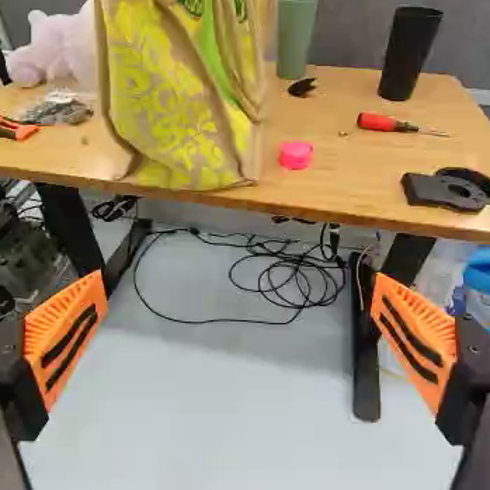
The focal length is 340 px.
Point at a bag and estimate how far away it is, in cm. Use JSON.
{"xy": [183, 27], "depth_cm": 36.8}
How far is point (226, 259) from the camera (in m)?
1.227
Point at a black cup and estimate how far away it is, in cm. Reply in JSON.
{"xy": [416, 24], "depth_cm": 62.8}
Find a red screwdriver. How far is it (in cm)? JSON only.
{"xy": [369, 121], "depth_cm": 63.2}
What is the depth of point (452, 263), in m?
0.843
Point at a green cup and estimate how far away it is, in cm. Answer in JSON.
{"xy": [298, 9], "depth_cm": 71.7}
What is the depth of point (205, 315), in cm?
105.6
